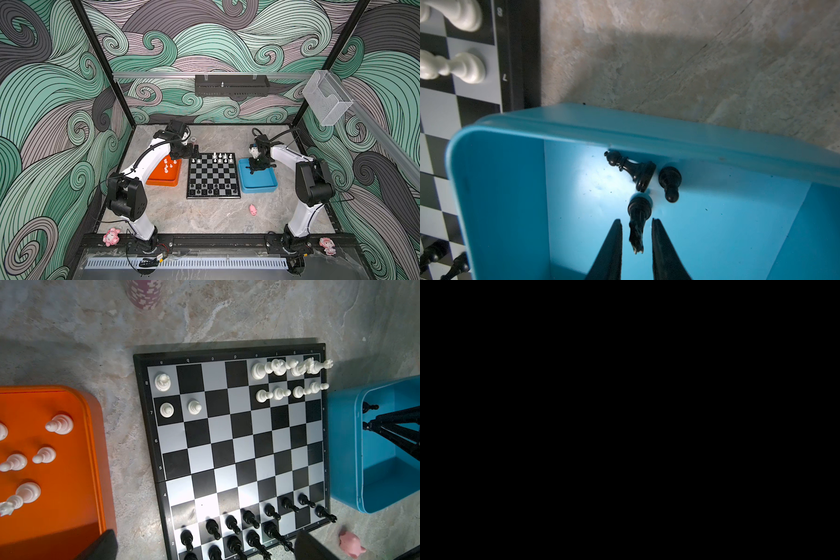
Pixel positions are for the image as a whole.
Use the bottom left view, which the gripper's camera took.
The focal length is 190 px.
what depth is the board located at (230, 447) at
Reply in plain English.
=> The depth of the board located at (230, 447) is 25 cm.
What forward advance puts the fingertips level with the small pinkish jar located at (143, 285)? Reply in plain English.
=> Projected onto the approach axis, the distance from the fingertips to the small pinkish jar located at (143, 285) comes to 16 cm.
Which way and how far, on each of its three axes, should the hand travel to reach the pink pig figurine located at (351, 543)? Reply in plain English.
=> For the jaws to reach the pink pig figurine located at (351, 543), they need to travel 27 cm to the right, 24 cm down and 16 cm forward.
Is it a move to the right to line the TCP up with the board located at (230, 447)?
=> Yes.
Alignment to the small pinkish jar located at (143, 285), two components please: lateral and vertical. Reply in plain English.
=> To center the small pinkish jar located at (143, 285) on the tool axis, the gripper moves 6 cm to the left and 13 cm up.
